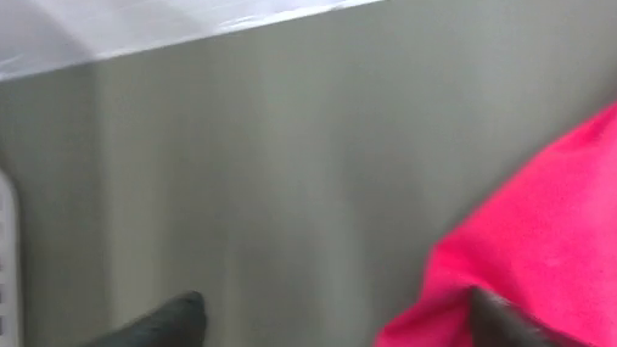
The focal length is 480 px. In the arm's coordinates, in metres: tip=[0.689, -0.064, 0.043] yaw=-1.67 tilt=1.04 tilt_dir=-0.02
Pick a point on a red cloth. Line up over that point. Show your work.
Red cloth: pixel (595, 240)
Going straight down, the gripper lands at: (337, 302)
Offset right in the image ≈ 0.077 m
Offset up in the image ≈ 0.017 m
Image right, in the arm's axes = (cos(yaw), sin(yaw)) = (cos(-1.67), sin(-1.67)) = (-0.099, -0.995)
Image up, in the arm's axes = (-sin(yaw), cos(yaw)) = (0.995, -0.099)
Move = offset right × image right + offset up × image up = 0.077 × (-0.099, -0.995) + 0.017 × (0.995, -0.099) = (0.009, -0.078) m
Goal = tip + move = (0.689, -0.064) + (0.009, -0.078) = (0.698, -0.142) m
Distance to move = √(0.009² + (-0.078)²) = 0.079 m
Lined up before the move (within 0.02 m)? 0.079 ≥ 0.02, so no
